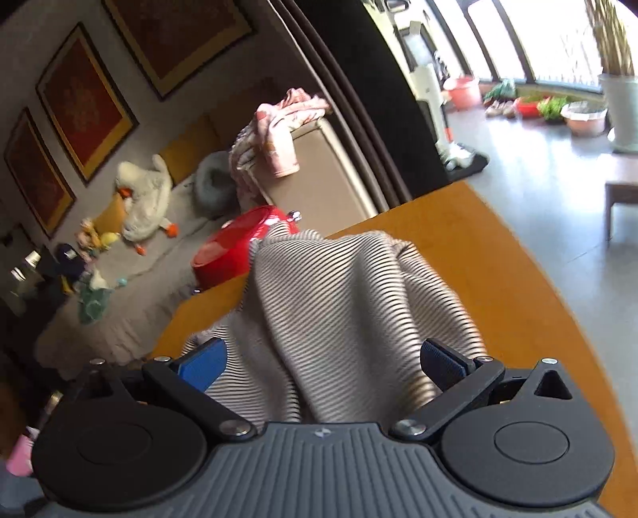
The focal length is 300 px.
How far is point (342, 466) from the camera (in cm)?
4.6
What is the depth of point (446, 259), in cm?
26.4
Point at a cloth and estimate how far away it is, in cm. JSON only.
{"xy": [266, 139], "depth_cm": 69.6}
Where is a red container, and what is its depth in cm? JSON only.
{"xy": [220, 259], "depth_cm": 54.4}
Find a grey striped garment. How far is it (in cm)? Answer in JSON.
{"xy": [326, 331], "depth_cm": 21.7}
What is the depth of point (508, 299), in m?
0.191
